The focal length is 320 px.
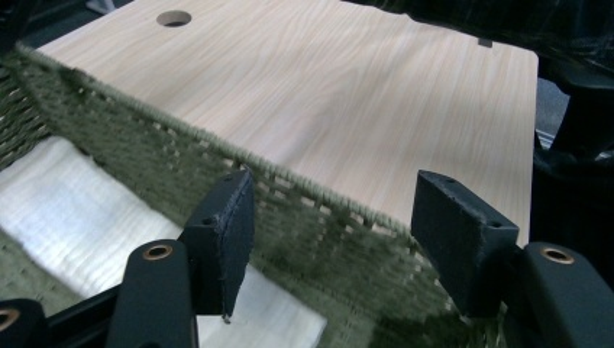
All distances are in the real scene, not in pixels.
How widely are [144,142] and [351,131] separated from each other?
0.714ft

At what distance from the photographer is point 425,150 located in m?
0.353

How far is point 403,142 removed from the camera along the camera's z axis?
14.03 inches

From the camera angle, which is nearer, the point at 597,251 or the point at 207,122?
the point at 207,122

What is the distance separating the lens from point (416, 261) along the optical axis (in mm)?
171

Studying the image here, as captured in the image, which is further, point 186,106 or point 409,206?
point 186,106

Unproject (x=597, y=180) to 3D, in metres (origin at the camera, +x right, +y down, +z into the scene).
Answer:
(0.397, 0.009, 0.427)

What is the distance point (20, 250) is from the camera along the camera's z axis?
248 mm

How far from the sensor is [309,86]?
1.312 ft

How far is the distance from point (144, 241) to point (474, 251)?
9.56 inches

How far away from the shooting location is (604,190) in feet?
1.376

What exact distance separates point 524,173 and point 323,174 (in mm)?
227

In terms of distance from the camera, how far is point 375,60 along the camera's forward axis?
0.448 meters

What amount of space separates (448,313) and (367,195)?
0.141 meters

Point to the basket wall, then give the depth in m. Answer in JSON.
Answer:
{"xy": [165, 166], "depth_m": 0.225}

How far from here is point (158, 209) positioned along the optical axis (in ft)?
0.867

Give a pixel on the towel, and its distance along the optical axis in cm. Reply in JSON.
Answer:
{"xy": [78, 218], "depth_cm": 25.3}

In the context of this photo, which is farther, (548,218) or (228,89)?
(548,218)

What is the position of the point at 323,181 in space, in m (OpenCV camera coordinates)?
(0.016, 0.008, 0.315)
